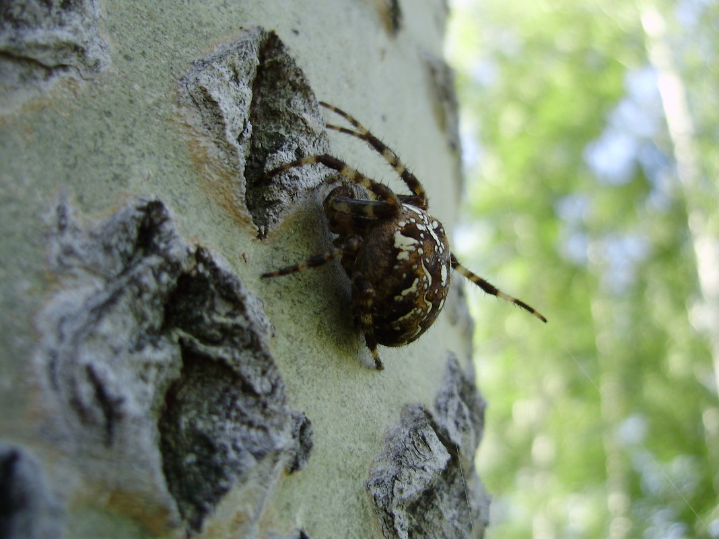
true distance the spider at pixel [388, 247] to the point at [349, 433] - 2.6 centimetres.
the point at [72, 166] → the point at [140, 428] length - 2.1 centimetres.
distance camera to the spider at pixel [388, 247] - 9.1 centimetres.
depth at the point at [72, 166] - 6.1 centimetres.
